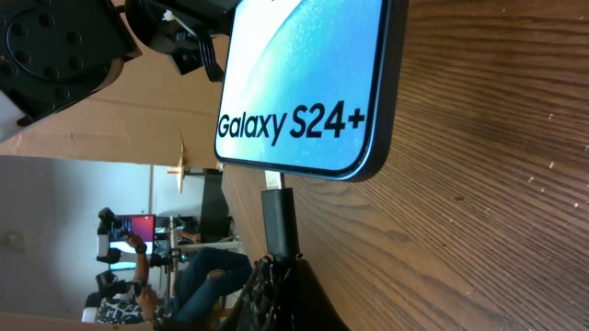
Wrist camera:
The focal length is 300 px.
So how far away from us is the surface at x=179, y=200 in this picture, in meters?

4.263 m.

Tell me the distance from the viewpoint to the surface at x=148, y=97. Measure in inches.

28.4 in.

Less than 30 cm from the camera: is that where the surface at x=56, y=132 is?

No.

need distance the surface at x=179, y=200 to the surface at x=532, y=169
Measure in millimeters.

4500 mm.

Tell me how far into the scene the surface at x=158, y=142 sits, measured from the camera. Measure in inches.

30.1 in.

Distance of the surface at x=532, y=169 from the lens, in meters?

0.144 m.

